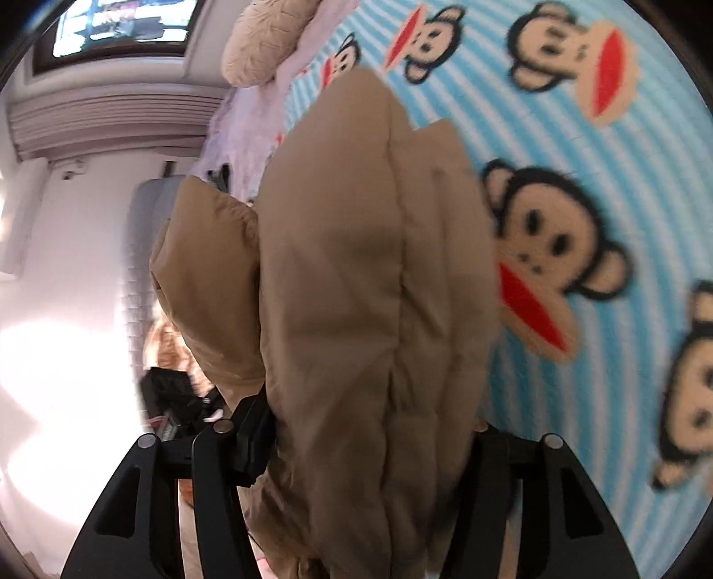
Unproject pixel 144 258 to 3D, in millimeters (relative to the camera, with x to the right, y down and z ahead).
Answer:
(-1065, -240, 1121)

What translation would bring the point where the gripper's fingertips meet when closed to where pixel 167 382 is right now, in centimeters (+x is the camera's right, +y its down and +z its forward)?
(-21.4, 5.5, 13.1)

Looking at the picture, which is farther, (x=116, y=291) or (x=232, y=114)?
(x=116, y=291)

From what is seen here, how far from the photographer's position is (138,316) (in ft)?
3.42

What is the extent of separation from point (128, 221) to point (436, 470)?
1777mm

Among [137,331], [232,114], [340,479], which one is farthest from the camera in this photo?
[137,331]

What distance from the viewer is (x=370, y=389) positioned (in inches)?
2.90

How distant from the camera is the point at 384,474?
7.0 centimetres

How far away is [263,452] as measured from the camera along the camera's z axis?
0.08 meters

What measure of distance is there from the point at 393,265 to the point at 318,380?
3.9 centimetres

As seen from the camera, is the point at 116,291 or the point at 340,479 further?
the point at 116,291

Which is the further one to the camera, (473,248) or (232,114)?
(232,114)

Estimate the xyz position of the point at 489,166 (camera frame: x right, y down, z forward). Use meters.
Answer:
(0.056, -0.055, 0.089)

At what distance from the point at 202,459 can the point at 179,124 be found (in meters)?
2.13

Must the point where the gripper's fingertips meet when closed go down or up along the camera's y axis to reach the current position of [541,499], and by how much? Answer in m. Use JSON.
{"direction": "down", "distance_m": 0.018}

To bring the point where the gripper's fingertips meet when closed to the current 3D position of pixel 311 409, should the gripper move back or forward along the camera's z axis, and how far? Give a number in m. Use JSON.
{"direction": "back", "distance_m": 0.053}

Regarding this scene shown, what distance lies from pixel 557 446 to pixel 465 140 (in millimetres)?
123

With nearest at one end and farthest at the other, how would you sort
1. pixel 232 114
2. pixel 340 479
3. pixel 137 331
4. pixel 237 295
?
pixel 340 479
pixel 237 295
pixel 232 114
pixel 137 331

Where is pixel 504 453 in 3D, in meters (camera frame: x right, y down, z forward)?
(0.046, 0.044, 0.063)

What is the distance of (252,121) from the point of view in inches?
16.69

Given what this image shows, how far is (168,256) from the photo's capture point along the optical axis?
0.10m

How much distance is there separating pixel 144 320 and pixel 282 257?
1365 millimetres

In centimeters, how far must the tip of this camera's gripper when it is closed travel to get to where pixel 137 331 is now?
135.8

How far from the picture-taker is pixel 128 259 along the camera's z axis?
43.05 inches

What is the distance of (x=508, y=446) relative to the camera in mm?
67

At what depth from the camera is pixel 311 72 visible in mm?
208

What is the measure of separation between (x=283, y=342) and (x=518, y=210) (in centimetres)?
9.4
